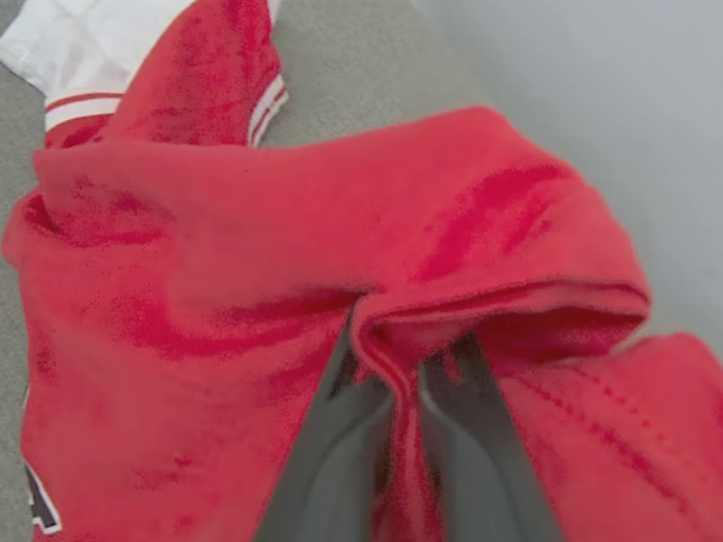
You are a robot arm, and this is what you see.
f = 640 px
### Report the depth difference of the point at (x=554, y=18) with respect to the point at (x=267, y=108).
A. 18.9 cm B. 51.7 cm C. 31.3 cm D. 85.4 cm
A

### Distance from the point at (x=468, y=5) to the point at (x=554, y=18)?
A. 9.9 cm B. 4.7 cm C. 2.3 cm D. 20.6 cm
A

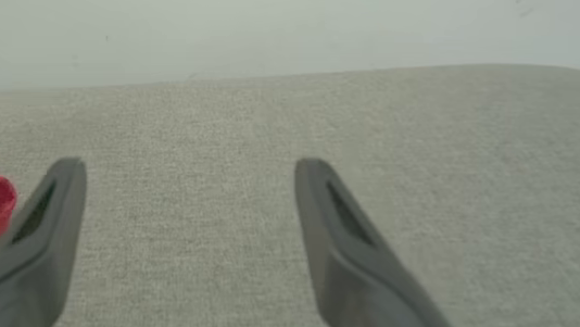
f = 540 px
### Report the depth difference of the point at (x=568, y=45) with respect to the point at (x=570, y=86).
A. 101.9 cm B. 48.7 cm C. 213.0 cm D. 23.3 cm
D

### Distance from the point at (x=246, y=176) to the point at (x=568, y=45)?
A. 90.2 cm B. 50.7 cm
B

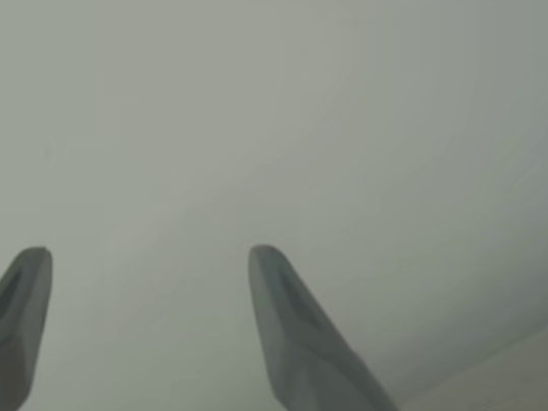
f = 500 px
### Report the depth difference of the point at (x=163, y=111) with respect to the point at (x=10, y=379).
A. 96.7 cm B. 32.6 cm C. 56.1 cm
B

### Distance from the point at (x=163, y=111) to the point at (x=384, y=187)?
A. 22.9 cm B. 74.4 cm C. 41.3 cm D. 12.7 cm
A

